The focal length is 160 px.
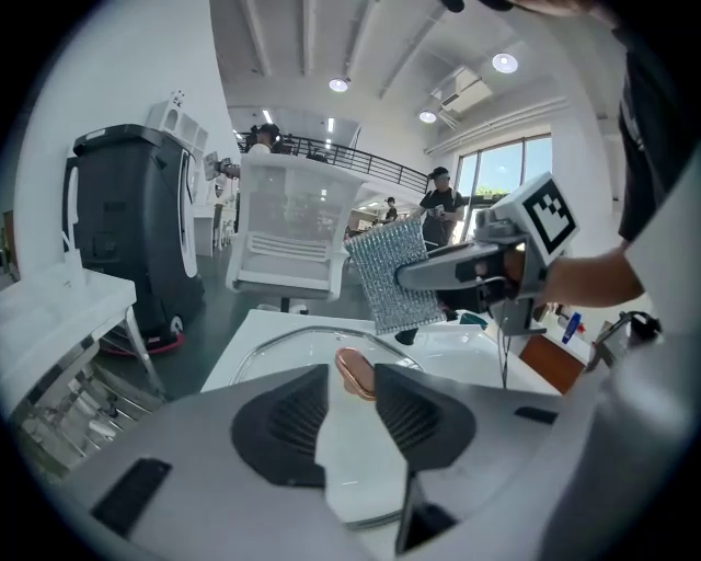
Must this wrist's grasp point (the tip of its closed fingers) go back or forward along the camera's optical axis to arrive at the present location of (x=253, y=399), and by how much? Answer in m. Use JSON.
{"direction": "back", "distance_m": 0.052}

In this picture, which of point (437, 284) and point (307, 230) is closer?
point (437, 284)

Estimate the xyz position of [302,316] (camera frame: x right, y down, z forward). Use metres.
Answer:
(-0.109, 0.080, 0.360)

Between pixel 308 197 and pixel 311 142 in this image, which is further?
pixel 311 142

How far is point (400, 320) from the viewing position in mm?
187

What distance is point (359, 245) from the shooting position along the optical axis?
0.600 feet

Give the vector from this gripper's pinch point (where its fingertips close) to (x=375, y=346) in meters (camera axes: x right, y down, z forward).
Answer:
(0.042, 0.083, 0.214)

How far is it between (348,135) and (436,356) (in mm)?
6444

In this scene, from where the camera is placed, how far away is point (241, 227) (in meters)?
0.592

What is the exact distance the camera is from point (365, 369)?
0.569ft

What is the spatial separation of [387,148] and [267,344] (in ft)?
20.862

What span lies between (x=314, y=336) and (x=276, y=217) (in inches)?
20.50

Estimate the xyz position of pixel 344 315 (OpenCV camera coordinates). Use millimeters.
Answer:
(-61, 319, 1505)

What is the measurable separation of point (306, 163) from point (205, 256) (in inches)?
102.85

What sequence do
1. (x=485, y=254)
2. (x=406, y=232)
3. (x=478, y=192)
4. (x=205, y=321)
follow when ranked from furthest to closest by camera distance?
(x=478, y=192) → (x=205, y=321) → (x=406, y=232) → (x=485, y=254)

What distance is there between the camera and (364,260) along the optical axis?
0.184 metres

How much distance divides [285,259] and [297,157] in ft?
1.317

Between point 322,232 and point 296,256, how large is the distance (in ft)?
0.508

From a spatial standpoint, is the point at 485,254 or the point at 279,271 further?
the point at 279,271

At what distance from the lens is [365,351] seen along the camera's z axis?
30.6cm

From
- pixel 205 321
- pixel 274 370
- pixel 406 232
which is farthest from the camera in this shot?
pixel 205 321

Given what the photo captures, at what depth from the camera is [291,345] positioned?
26.8cm

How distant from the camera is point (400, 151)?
15.064 ft

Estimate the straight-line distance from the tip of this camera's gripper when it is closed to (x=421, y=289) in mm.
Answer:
92

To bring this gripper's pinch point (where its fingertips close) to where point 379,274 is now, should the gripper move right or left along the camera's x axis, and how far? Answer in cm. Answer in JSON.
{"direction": "right", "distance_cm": 2.4}

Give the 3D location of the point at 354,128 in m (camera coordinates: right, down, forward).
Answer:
(0.110, -5.009, 4.256)

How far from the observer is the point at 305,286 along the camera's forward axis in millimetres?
678
